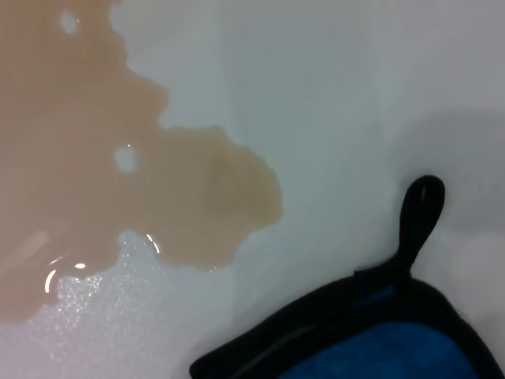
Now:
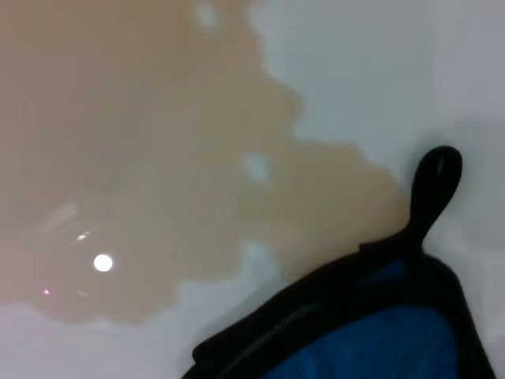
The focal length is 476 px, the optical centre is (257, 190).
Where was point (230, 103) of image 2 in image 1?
[88, 99]
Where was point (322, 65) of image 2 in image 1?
[174, 55]
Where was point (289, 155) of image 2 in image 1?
[153, 144]
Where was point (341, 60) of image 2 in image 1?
[191, 48]
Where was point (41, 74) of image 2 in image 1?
out of view
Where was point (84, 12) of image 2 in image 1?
out of view
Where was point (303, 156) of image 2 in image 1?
[166, 143]
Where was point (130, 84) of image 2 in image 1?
out of view
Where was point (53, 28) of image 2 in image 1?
out of view
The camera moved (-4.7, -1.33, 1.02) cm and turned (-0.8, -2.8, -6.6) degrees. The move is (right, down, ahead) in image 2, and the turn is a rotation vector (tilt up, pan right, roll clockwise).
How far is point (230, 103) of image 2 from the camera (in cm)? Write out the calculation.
Same point in image 1: (88, 99)
Lens distortion: small
Without the rotation = (88, 99) rotated by (0.8, 2.8, 6.6) degrees = (125, 76)
Parallax in x = 125 - 230 = -105 px
Pixels from centre = 125 - 257 = -132 px
Depth = (focal length * move right - pixels from centre * move ahead) / parallax = (476 * (-4.7) - (-132) * 1.02) / (-105) = (-2237.2 - (-134.64)) / (-105) = -2102.56 / (-105) = 20.0 cm
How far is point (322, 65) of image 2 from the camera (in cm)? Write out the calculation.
Same point in image 1: (174, 55)
Lens distortion: small
Without the rotation = (174, 55) rotated by (0.8, 2.8, 6.6) degrees = (214, 41)
Parallax in x = 214 - 322 = -108 px
Pixels from centre = 214 - 257 = -43 px
Depth = (focal length * move right - pixels from centre * move ahead) / parallax = (476 * (-4.7) - (-43) * 1.02) / (-108) = (-2237.2 - (-43.86)) / (-108) = -2193.34 / (-108) = 20.3 cm
